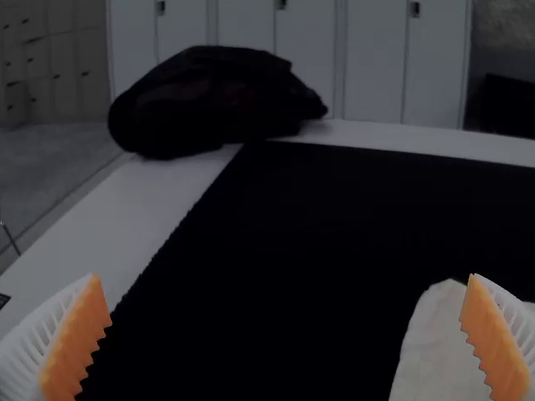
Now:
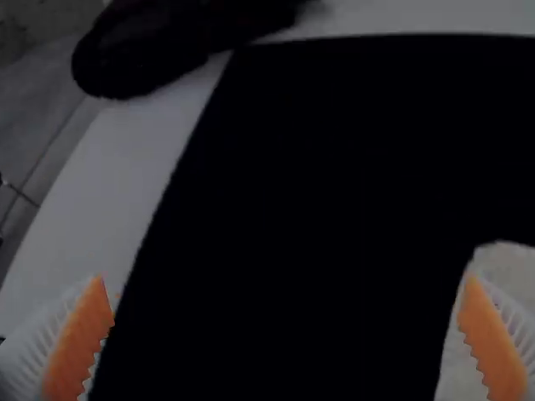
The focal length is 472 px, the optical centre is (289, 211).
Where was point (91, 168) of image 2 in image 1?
[112, 196]
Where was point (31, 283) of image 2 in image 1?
[43, 259]
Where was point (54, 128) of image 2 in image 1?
[45, 202]
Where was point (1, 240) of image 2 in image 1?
out of view
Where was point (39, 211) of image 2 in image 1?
[58, 215]
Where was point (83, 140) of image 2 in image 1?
[105, 178]
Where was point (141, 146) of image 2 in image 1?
[159, 191]
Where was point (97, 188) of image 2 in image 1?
[117, 209]
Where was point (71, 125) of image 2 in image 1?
[61, 205]
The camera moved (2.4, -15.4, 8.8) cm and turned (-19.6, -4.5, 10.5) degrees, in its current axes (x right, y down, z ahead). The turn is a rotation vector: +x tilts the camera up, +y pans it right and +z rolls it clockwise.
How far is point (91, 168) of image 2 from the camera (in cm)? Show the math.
In image 1: (112, 196)
Lens distortion: too large to triangulate
Depth ~ 59.3 cm
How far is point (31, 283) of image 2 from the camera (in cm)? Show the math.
In image 1: (43, 259)
Lens distortion: too large to triangulate
Depth ~ 46.2 cm
